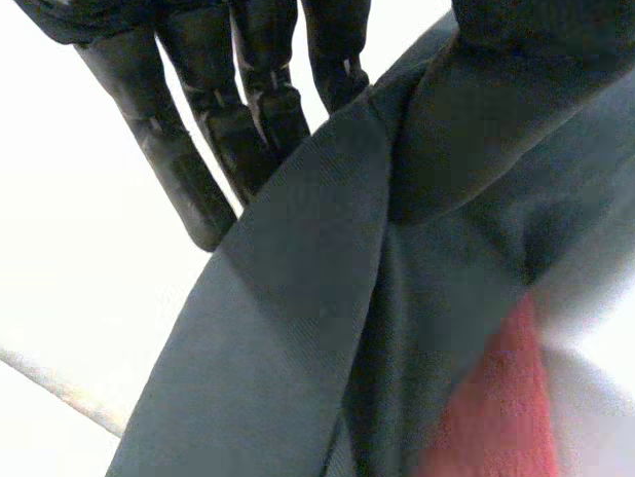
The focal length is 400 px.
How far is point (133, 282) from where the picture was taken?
0.45 metres

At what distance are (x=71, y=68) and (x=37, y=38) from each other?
1.62 inches

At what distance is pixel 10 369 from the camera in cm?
41.4

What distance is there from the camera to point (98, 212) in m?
0.44

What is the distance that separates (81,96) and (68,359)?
11.19 inches

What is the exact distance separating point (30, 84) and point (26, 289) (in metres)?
0.21

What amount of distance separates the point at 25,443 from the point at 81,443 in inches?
1.95

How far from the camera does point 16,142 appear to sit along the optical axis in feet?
1.37

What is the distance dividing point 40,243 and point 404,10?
1.619 ft

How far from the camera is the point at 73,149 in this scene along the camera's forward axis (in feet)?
1.40

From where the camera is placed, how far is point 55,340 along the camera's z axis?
43.5 cm

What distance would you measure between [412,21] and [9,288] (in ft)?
1.80

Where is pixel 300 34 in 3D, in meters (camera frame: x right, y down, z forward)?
(-0.020, -0.237, 0.466)

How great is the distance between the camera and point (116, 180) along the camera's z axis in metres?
0.44

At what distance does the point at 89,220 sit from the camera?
1.426 feet

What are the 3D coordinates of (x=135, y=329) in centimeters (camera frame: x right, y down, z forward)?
(-20.4, 10.2, 45.0)

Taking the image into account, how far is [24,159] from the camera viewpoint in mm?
419

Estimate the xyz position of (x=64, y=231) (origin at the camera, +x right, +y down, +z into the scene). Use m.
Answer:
(-0.271, -0.007, 0.430)
